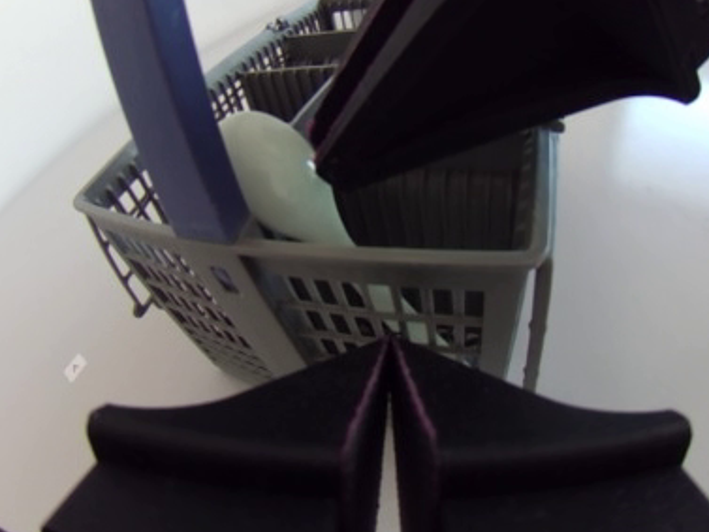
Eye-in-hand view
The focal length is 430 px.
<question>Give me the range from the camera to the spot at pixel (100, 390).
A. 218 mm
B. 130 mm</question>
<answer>A</answer>
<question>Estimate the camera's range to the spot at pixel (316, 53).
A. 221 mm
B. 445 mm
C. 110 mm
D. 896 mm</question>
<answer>A</answer>
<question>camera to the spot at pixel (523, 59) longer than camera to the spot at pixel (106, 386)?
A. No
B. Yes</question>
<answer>A</answer>
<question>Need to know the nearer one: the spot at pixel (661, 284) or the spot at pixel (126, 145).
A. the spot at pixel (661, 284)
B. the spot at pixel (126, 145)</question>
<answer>B</answer>
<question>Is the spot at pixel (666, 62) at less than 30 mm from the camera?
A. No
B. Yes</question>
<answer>A</answer>
